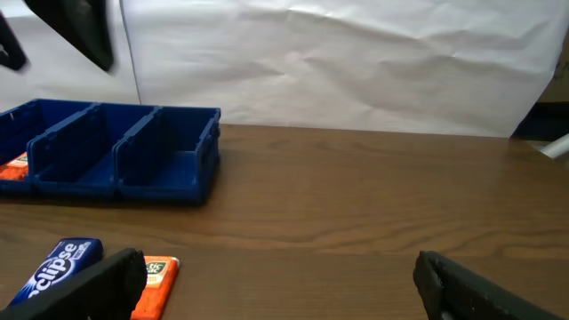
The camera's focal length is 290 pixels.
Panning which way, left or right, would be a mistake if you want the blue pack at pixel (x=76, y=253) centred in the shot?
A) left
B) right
B) right
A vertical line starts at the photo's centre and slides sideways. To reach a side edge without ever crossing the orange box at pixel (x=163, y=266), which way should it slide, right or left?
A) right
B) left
A) right
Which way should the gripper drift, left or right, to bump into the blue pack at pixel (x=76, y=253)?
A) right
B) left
B) left
